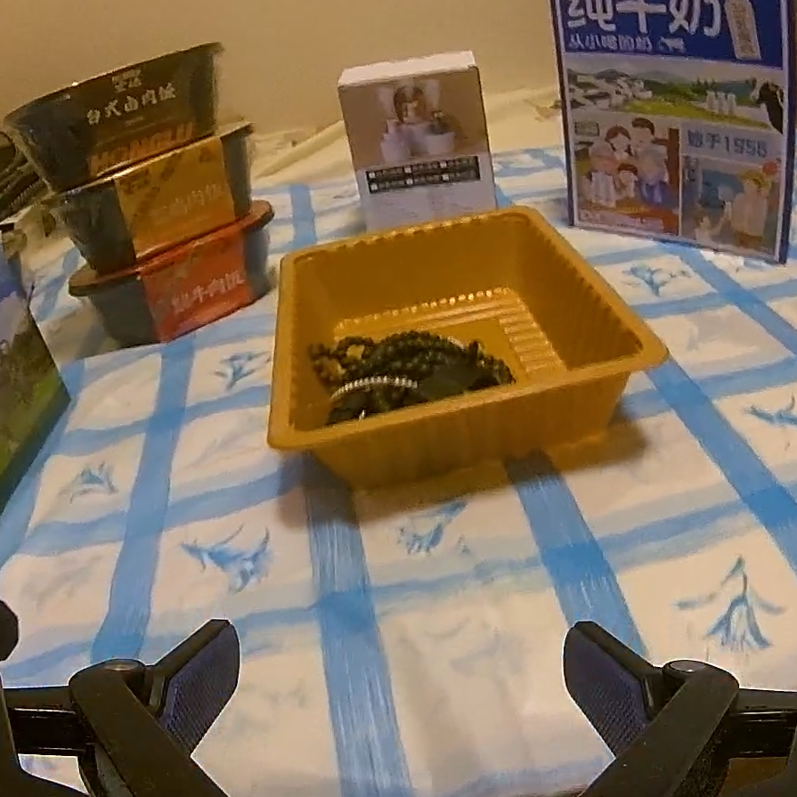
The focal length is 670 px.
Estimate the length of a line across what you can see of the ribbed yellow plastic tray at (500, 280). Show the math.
Physical span ≈ 21.2 cm
Edge pixels: (272, 381), (629, 309)
Span in the image = √((629 - 272)² + (381 - 309)²) = 364 px
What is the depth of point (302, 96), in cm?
123.5
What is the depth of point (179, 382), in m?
0.522
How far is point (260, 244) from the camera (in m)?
0.608
